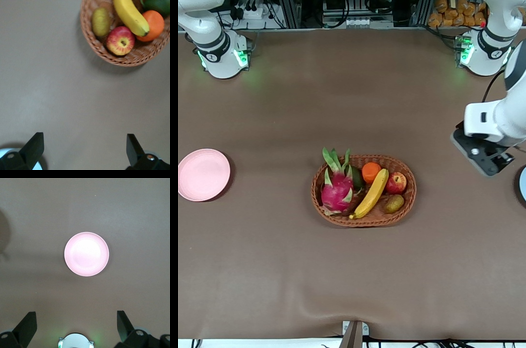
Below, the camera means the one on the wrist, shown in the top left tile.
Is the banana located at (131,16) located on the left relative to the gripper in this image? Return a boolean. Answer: False
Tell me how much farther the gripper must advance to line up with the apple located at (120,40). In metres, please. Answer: 0.199 metres.
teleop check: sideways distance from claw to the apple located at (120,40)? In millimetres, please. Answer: 76 millimetres to the right.
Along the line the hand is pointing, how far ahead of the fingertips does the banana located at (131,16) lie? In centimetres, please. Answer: 18.1 centimetres.
